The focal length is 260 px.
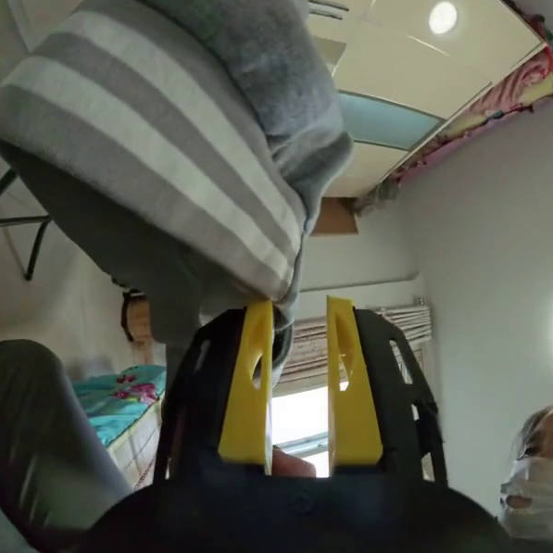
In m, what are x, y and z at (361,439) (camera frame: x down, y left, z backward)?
(0.044, -0.023, -0.059)

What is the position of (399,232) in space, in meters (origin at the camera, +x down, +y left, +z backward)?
(-0.614, -1.617, -3.209)

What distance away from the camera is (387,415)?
0.212 feet

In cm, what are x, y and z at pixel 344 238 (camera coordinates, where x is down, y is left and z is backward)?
(-46.7, -81.4, -309.5)

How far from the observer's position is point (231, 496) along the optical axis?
0.142ft

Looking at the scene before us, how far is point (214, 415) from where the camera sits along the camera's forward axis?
0.07 metres

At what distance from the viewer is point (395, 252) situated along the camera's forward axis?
3157 mm

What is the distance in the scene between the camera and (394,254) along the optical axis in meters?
3.15

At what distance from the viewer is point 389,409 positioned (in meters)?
0.07

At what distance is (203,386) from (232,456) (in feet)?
0.08

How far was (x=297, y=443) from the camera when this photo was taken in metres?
2.89

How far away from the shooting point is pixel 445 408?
101.30 inches

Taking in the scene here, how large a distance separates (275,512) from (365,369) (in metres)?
0.05

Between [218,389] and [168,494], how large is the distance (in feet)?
0.12

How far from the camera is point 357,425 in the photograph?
6.3 cm
